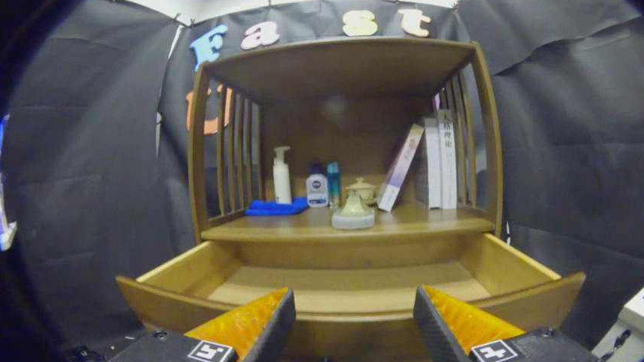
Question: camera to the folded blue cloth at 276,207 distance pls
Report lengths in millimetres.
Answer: Close to 615mm.

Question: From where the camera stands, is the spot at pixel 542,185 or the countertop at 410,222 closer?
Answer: Closer: the countertop at 410,222

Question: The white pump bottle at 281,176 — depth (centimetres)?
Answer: Around 68.7cm.

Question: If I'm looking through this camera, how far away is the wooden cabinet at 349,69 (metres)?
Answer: I'd say 0.524m.

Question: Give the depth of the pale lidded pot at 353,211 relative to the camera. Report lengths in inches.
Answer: Estimated at 16.4in.

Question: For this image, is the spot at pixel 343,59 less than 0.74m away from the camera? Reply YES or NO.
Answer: YES.

